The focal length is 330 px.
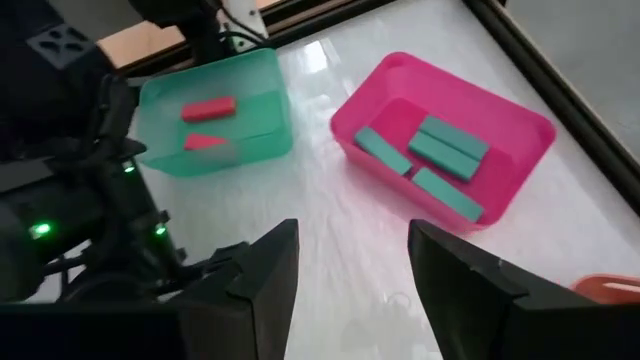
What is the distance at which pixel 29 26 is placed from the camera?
0.204 meters

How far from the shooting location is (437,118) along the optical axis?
38.5cm

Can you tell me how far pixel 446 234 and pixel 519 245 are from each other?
0.955ft

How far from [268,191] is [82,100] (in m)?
0.221

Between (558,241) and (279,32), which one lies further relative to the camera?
(279,32)

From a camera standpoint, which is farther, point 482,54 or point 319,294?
point 482,54

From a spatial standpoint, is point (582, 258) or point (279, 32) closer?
point (582, 258)

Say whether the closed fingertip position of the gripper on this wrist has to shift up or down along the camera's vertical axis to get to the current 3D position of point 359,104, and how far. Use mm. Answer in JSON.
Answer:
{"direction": "up", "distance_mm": 107}

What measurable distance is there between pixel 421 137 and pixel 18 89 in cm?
35.4

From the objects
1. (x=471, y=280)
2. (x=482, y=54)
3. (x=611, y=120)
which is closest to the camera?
(x=471, y=280)

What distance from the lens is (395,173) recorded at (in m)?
0.326

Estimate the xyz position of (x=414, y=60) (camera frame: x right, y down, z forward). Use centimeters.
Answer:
(10.8, -13.8, 37.0)

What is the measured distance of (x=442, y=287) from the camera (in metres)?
0.082

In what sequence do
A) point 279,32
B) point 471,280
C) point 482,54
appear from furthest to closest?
point 279,32
point 482,54
point 471,280

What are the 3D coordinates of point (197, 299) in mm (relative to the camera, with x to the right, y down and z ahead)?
(-21, 21, 56)

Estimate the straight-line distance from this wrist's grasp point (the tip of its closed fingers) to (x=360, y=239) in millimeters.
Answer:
257

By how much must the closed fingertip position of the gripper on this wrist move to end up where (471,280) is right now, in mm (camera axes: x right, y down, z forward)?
(22, 3, -40)

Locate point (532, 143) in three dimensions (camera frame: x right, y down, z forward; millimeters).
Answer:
(216, -38, 327)

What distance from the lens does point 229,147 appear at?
0.391m

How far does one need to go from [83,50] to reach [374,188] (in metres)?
0.296

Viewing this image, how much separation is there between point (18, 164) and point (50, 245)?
54 millimetres

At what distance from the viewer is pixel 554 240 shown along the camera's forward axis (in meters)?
0.320

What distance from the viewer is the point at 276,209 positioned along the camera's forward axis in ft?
1.295

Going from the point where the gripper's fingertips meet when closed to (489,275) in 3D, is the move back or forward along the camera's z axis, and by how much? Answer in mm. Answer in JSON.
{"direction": "back", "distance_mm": 43}

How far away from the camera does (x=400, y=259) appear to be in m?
0.343

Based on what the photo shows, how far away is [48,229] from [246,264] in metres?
0.184

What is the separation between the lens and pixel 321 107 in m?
0.442
